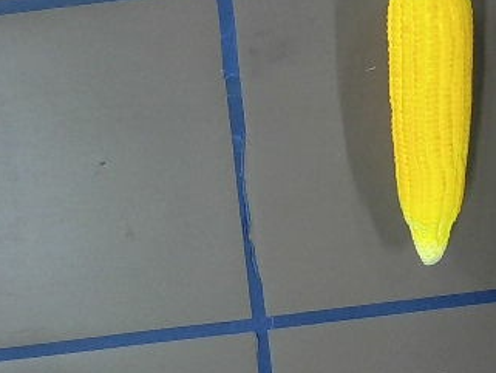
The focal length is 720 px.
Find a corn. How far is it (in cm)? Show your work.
Position in the image: (430, 10)
Edges: (391, 116), (470, 116)
Span in pixels = 470 - 391 = 79 px
Physical span: about 4.7 cm
Depth = focal length * physical span / span in pixels = 720 * 4.7 / 79 = 42.8 cm
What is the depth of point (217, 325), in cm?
50.8
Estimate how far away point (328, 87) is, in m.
0.47
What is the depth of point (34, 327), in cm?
50.5
